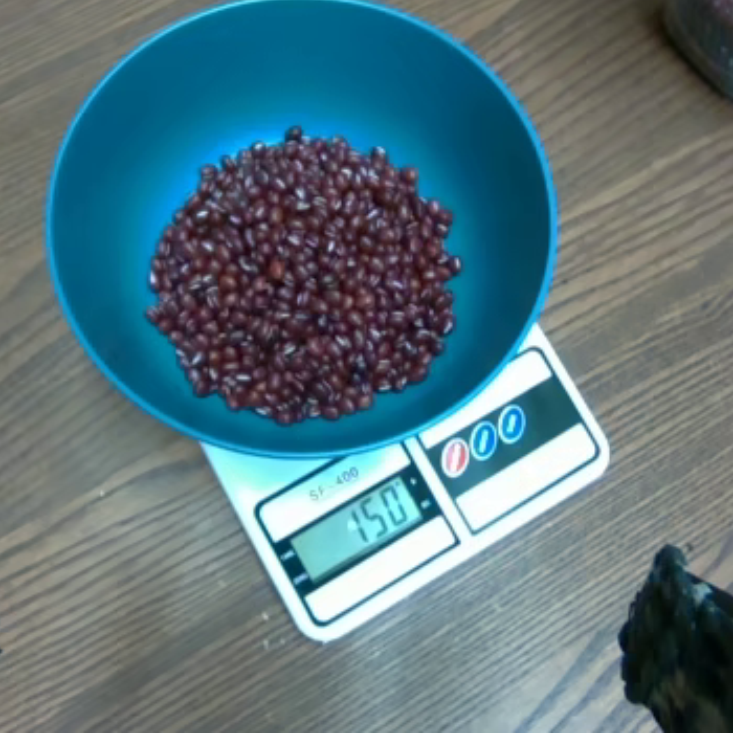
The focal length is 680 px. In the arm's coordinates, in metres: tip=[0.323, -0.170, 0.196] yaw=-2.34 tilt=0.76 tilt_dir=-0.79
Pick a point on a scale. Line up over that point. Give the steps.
Scale: at (363, 522)
Where the gripper would land: (303, 580)
Gap right in the image: about 0.024 m
Gap up in the image: about 0.023 m
Image right, in the arm's axes = (cos(yaw), sin(yaw)) = (cos(-2.34), sin(-2.34)) = (-0.696, -0.718)
Image up, in the arm's axes = (-sin(yaw), cos(yaw)) = (0.718, -0.696)
Move = gap right * image right + gap up * image up = 0.024 * (-0.696, -0.718) + 0.023 * (0.718, -0.696) = (0.000, -0.033) m
Goal = tip + move = (0.323, -0.170) + (0.000, -0.033) = (0.323, -0.203) m
Length of the move = sqrt(0.000^2 + (-0.033)^2) = 0.033 m
Lined up to begin with (within 0.02 m)? 0.033 >= 0.02, so no
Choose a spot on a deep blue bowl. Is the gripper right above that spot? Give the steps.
Deep blue bowl: at (325, 63)
Where the gripper would land: (303, 580)
Gap right in the image: about 0.004 m
Gap up in the image: about 0.196 m
Image right, in the arm's axes = (cos(yaw), sin(yaw)) = (cos(-2.34), sin(-2.34)) = (-0.696, -0.718)
Image up, in the arm's axes = (-sin(yaw), cos(yaw)) = (0.718, -0.696)
Move = gap right * image right + gap up * image up = 0.004 * (-0.696, -0.718) + 0.196 * (0.718, -0.696) = (0.138, -0.139) m
Goal = tip + move = (0.323, -0.170) + (0.138, -0.139) = (0.461, -0.309) m
Length of the move = sqrt(0.138^2 + (-0.139)^2) = 0.196 m
Lined up (within 0.02 m)? 0.196 >= 0.02, so no
